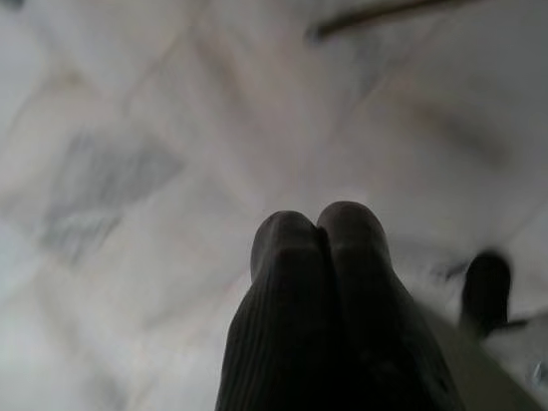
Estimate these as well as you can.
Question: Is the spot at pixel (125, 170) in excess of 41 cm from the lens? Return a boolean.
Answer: True

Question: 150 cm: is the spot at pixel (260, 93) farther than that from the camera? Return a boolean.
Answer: False

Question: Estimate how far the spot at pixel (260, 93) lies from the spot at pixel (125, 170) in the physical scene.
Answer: Approx. 24.8 cm.

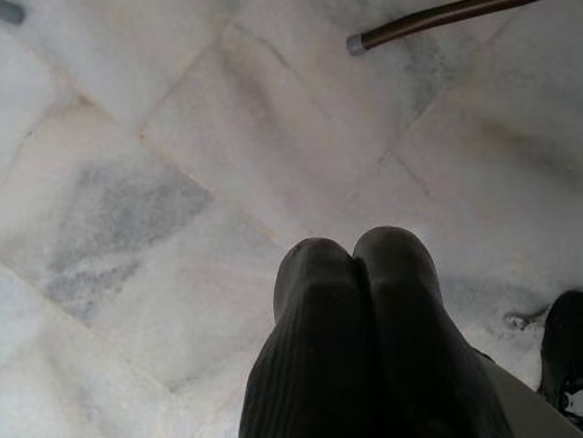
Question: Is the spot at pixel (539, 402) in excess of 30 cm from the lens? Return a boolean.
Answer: False

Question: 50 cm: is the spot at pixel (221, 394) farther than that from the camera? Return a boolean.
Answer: True

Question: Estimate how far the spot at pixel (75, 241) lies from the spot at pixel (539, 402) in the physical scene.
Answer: Approx. 65.1 cm.

